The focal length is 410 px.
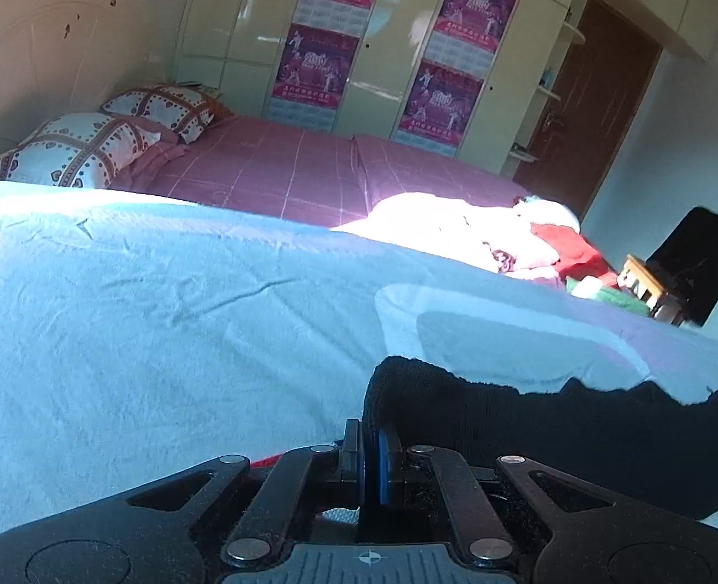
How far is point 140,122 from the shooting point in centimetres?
110.4

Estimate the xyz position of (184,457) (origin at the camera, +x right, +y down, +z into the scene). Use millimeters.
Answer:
(-68, 62, 141)

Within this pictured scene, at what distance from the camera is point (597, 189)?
127.03 inches

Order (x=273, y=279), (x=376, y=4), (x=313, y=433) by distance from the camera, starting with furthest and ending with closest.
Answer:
(x=376, y=4) > (x=273, y=279) > (x=313, y=433)

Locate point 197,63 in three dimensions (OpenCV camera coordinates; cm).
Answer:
(-92.5, -133.6, 200.8)

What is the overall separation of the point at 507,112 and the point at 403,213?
1.764 meters

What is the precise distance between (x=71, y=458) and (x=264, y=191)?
41.63 inches

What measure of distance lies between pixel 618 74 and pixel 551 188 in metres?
1.218

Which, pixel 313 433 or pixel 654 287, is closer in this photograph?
pixel 313 433

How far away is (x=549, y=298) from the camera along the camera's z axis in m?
0.345

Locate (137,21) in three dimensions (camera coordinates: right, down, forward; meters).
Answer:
(-0.920, -1.155, 1.282)

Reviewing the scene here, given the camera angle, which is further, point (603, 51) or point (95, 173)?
point (603, 51)

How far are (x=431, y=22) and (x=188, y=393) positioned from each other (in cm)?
247.7

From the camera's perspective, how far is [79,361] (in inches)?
6.14

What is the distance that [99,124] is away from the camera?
0.808 meters

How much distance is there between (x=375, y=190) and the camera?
124.0 cm

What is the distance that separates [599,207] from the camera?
324.0 cm

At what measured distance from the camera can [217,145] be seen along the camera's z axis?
1.357 metres

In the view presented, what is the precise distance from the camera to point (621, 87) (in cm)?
262.9

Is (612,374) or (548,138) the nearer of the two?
(612,374)

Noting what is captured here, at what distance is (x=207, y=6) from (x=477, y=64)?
1.595m

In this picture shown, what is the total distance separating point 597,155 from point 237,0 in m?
2.991

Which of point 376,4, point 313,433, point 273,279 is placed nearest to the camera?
point 313,433
